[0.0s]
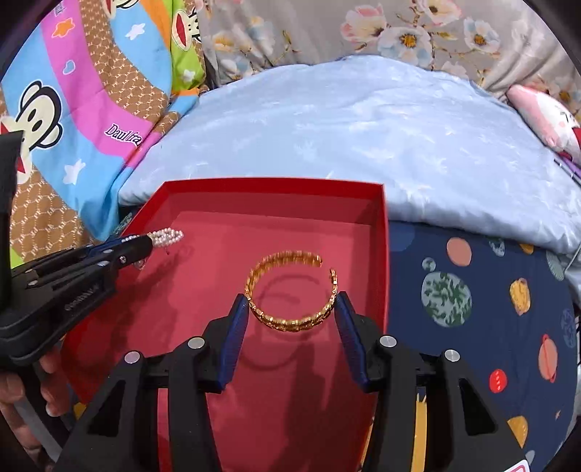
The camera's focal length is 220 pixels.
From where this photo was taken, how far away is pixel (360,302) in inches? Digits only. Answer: 6.3
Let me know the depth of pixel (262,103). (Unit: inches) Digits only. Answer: 16.8
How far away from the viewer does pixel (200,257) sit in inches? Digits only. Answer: 8.4
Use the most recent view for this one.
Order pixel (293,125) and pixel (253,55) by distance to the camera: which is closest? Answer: pixel (293,125)
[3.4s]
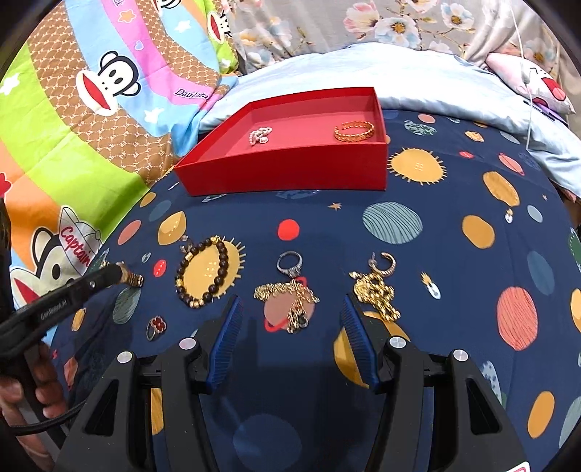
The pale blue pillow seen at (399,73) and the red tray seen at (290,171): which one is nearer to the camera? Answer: red tray
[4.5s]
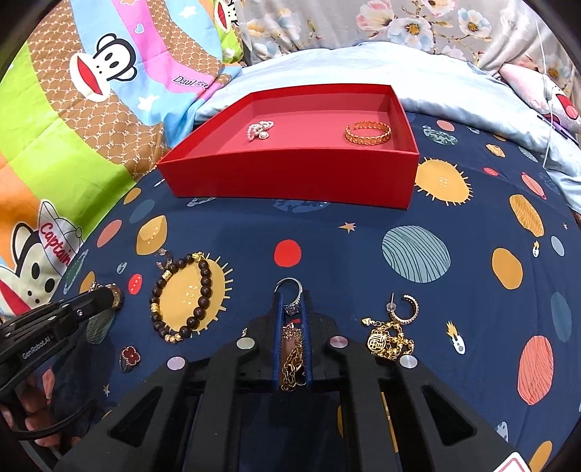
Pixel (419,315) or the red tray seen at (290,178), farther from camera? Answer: red tray seen at (290,178)
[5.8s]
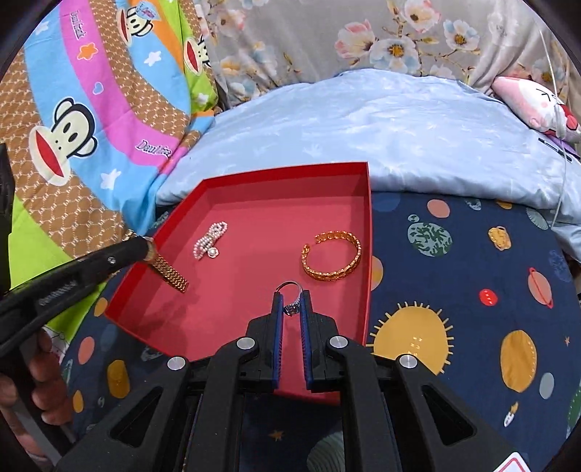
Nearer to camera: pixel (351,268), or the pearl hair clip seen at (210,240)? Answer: pixel (351,268)
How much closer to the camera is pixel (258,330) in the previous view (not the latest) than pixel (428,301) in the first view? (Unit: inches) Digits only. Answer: 2.5
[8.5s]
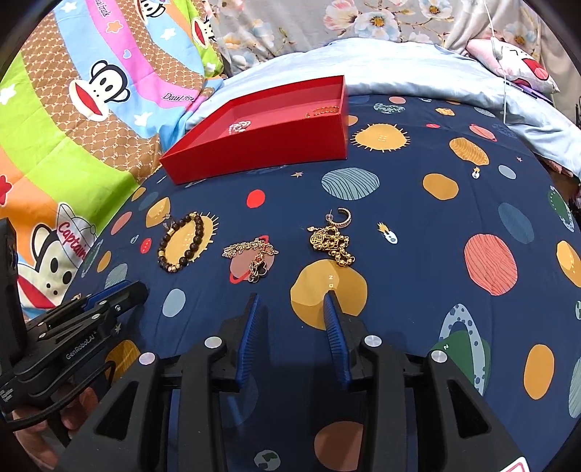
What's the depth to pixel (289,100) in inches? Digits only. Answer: 14.8
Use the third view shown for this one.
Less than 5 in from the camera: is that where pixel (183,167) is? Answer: no
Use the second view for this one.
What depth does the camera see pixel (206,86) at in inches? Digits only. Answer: 20.6
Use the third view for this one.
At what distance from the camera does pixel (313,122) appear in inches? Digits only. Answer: 11.6
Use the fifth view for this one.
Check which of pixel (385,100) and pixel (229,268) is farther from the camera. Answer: pixel (385,100)
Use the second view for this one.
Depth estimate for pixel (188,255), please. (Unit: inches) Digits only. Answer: 7.9
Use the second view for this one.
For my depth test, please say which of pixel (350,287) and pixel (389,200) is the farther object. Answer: pixel (389,200)
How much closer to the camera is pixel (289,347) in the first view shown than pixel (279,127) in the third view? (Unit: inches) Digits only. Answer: 6.1
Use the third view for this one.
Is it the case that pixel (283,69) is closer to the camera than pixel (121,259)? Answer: no
